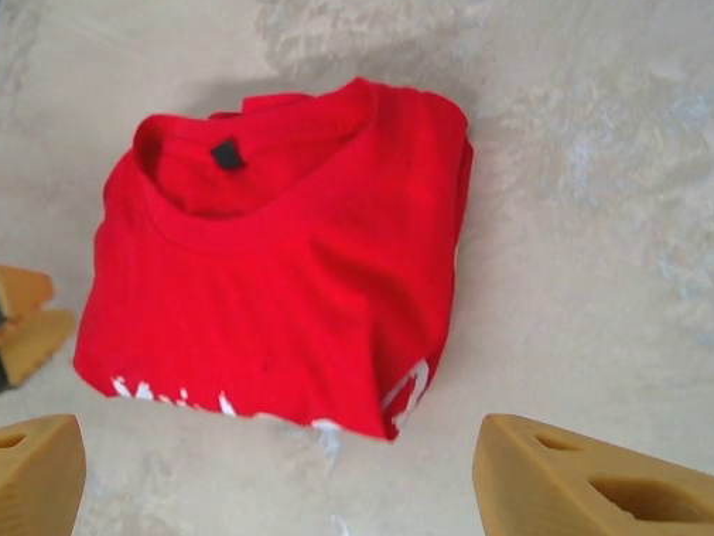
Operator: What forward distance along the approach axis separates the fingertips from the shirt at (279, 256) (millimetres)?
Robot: The gripper's remaining advance to be level with the shirt is 166 millimeters.
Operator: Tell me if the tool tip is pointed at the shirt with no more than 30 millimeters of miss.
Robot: No
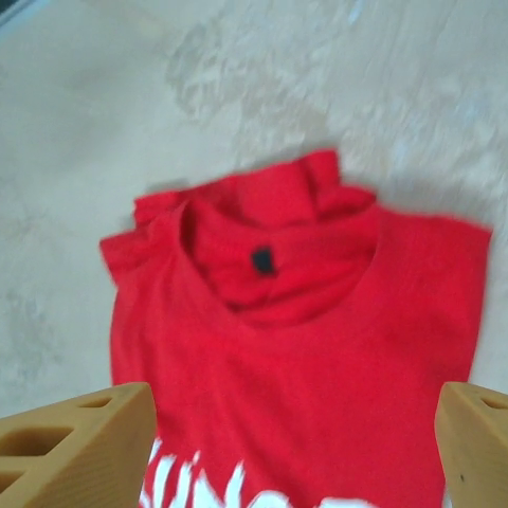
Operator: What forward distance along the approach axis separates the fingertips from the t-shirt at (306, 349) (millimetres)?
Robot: The gripper's remaining advance to be level with the t-shirt is 126 millimeters.
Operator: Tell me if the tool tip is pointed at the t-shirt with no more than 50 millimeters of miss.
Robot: No
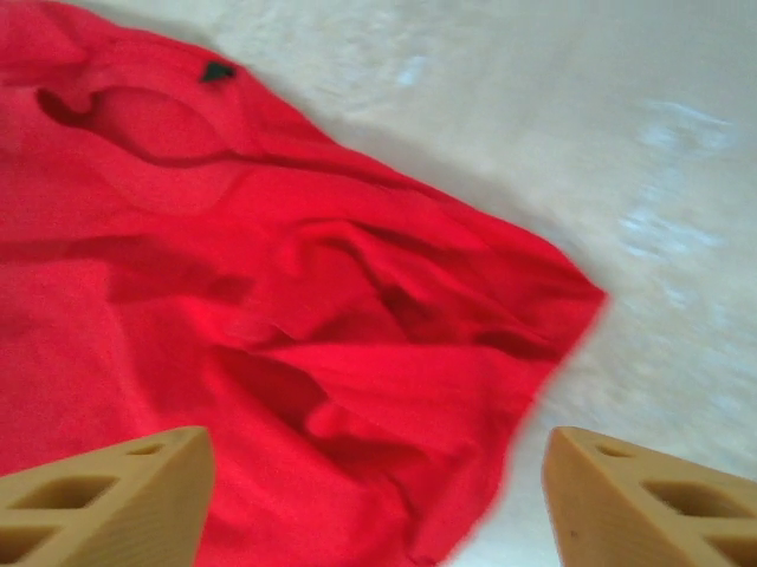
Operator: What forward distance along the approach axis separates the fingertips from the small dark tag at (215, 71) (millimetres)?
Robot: The gripper's remaining advance to be level with the small dark tag at (215, 71) is 198 millimeters.
